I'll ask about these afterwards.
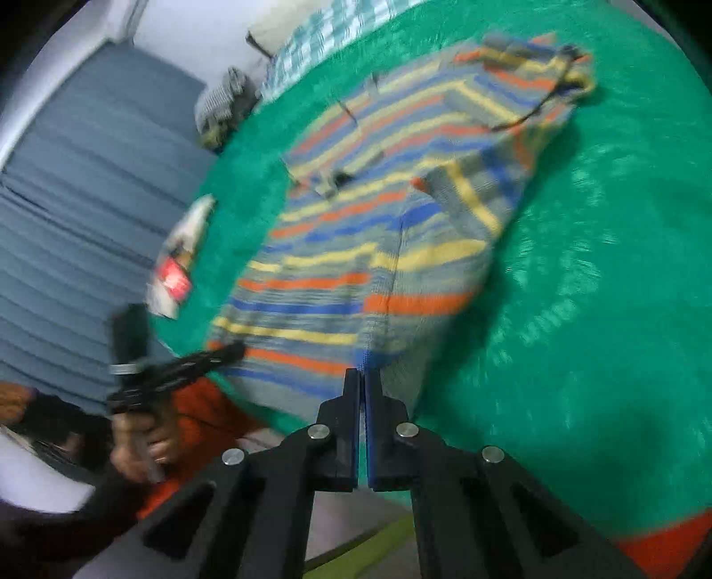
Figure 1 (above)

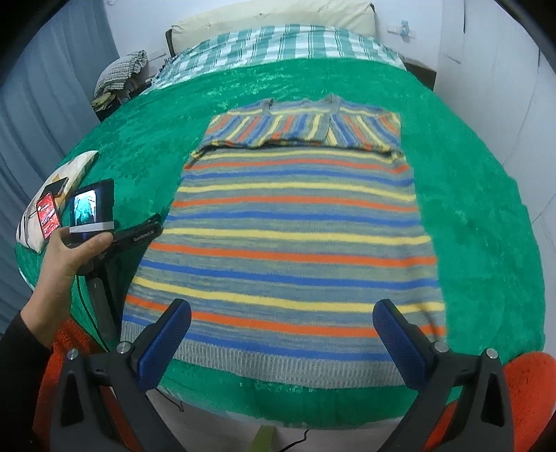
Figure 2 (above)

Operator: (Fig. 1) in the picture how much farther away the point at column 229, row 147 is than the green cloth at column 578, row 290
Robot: 96.7 cm.
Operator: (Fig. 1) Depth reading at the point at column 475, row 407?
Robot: 15.4 cm.
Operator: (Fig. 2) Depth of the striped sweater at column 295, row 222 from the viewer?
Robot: 26.0 cm.
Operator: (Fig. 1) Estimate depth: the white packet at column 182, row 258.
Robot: 67.8 cm.
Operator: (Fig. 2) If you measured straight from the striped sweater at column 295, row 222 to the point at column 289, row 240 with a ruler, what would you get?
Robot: 2.6 cm.
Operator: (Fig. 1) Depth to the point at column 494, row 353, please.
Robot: 15.7 cm.
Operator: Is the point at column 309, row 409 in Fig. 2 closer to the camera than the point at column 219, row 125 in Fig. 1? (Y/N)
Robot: Y.
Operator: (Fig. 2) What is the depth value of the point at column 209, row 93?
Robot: 59.2 cm.
